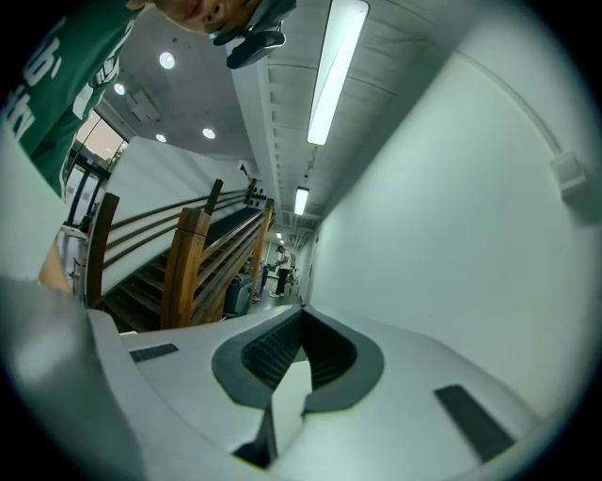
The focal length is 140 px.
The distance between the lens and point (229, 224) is 3647 mm.
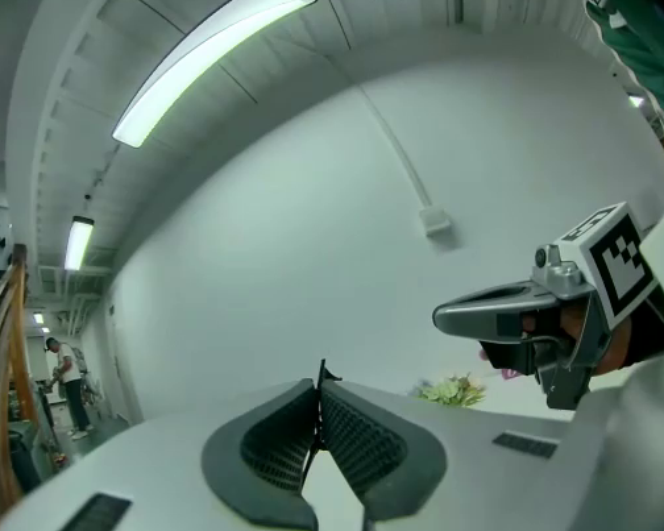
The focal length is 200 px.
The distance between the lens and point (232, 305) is 945 mm.
